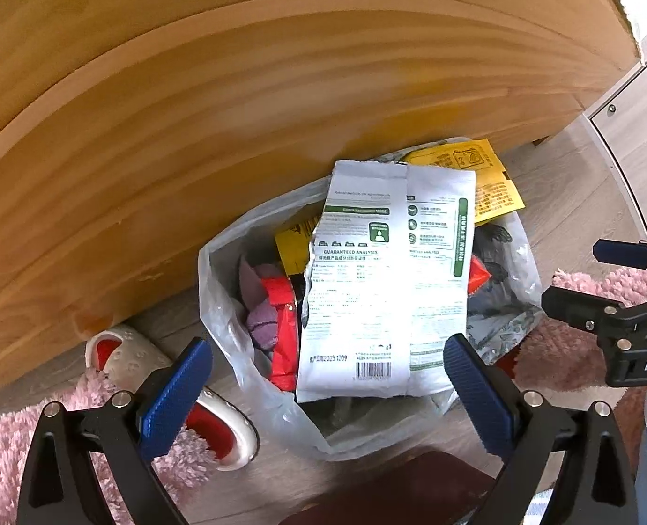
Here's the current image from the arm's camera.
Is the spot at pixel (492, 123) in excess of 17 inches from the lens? no
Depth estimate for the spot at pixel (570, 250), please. 18.1 inches
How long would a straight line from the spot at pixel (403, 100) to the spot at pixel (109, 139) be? 6.4 inches
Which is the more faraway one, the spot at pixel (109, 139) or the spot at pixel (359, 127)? the spot at pixel (359, 127)
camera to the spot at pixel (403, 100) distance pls 6.2 inches
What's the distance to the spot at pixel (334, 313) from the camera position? 6.7 inches
